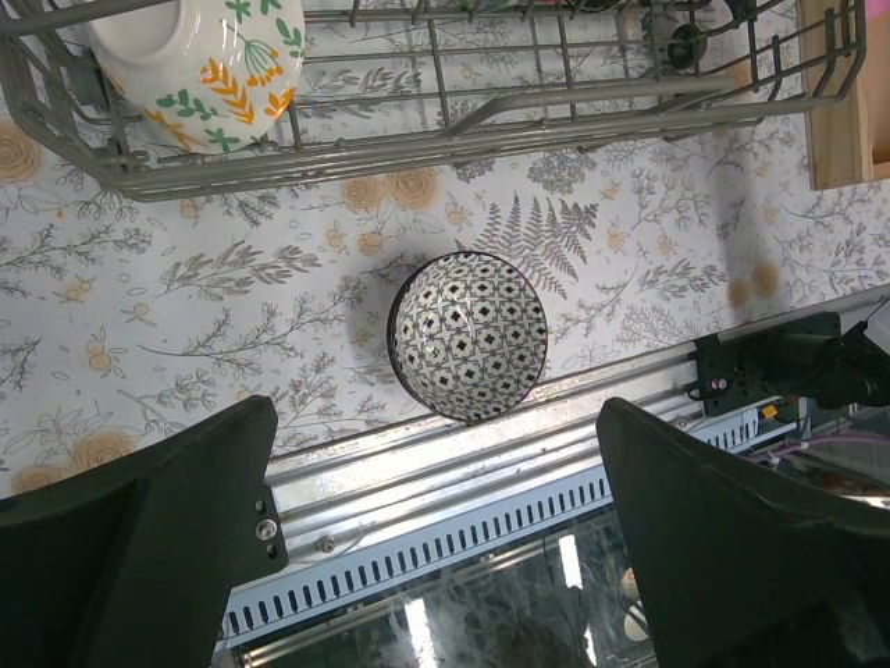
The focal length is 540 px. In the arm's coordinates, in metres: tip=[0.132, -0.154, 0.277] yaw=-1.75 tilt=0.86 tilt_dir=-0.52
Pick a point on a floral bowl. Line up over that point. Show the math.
Floral bowl: at (209, 68)
Spot straight below the gripper: (310, 338)
Offset right in the image ≈ -0.060 m
Offset up in the image ≈ 0.143 m
Image right, in the arm's axes = (cos(yaw), sin(yaw)) = (cos(-1.75), sin(-1.75)) = (-0.178, -0.984)
Image up, in the arm's axes = (-sin(yaw), cos(yaw)) = (0.984, -0.178)
Move = offset right × image right + offset up × image up = -0.060 × (-0.178, -0.984) + 0.143 × (0.984, -0.178) = (0.151, 0.034) m
Goal = tip + move = (0.132, -0.154) + (0.151, 0.034) = (0.283, -0.120) m
Distance to move = √(0.151² + 0.034²) = 0.155 m
Lined up already (within 0.02 m)? 0.155 ≥ 0.02, so no
